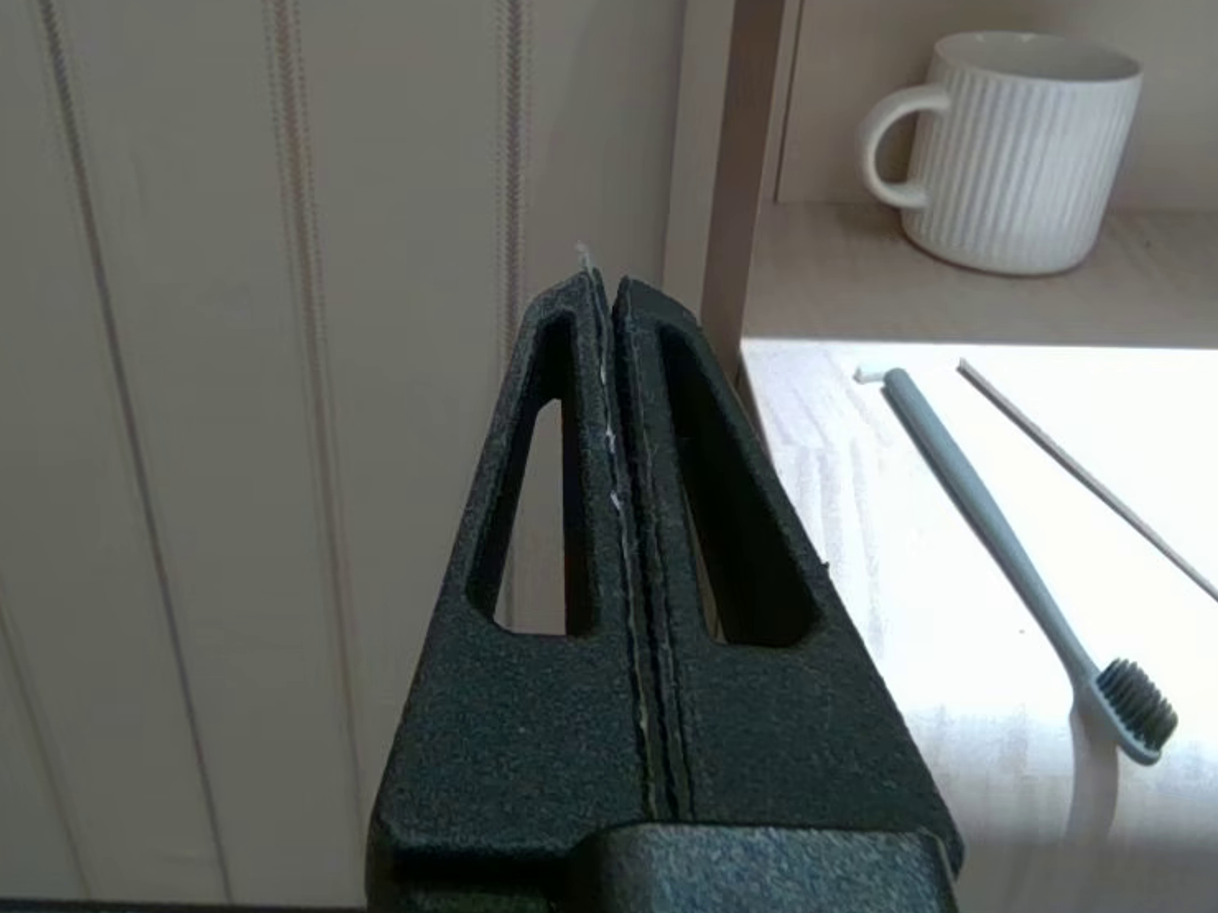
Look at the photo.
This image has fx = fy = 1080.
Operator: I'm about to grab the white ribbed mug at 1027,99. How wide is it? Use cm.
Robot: 12.0 cm
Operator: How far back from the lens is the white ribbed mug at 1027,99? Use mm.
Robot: 491 mm
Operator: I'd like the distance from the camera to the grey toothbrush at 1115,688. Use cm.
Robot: 31.6 cm
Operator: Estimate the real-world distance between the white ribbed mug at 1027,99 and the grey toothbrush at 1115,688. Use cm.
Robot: 28.2 cm
